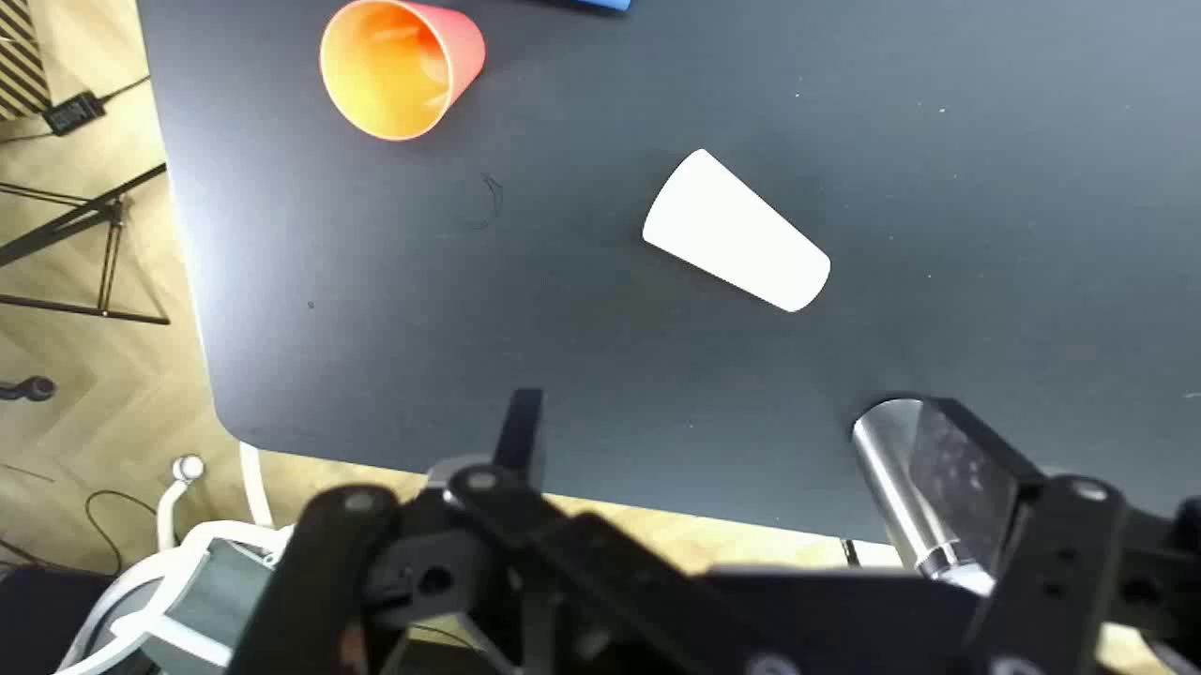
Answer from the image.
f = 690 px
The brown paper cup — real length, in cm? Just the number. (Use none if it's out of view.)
none
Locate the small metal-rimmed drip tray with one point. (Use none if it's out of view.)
none
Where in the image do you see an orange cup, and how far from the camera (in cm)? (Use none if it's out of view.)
<460, 42>, 51.1 centimetres
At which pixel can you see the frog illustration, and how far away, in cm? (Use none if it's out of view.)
none
